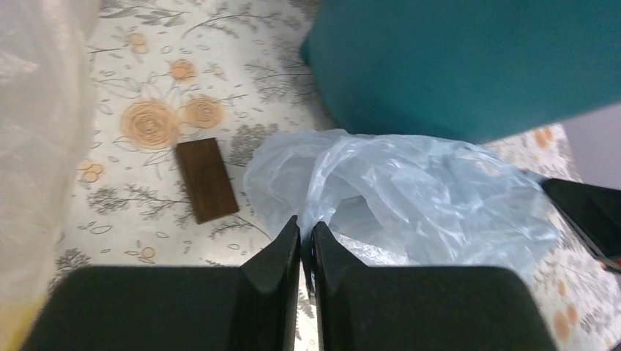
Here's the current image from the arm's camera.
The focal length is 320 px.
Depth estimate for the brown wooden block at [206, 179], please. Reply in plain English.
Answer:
I'd say 9.0 inches.
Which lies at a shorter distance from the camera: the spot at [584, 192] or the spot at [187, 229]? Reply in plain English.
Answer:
The spot at [187, 229] is closest.
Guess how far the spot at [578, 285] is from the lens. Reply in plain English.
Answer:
That's 19.1 inches.
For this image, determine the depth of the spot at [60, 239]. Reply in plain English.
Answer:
Approximately 7.5 inches.
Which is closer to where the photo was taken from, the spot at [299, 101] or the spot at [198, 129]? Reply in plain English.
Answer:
Looks like the spot at [198, 129].
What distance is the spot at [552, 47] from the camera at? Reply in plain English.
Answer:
About 6.1 inches.
